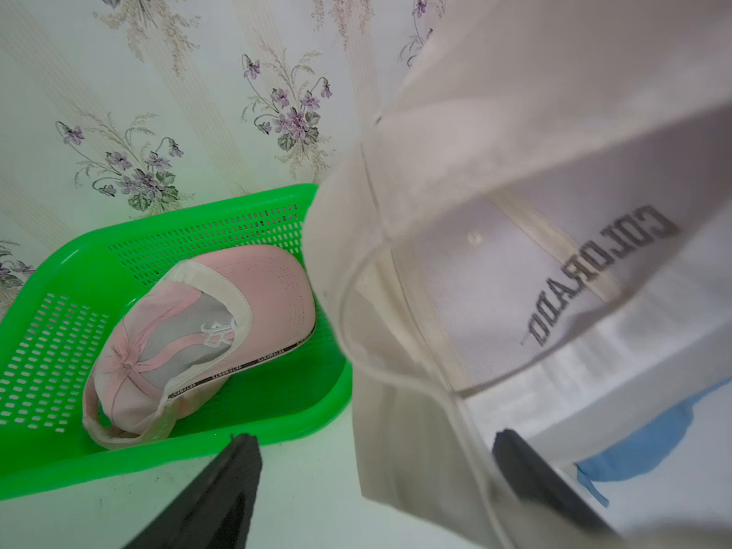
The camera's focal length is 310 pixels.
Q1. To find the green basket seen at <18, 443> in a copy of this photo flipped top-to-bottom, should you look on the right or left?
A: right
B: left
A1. B: left

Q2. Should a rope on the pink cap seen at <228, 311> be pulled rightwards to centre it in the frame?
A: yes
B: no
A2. A: yes

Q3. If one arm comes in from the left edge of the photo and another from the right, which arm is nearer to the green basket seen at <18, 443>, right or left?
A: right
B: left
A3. B: left

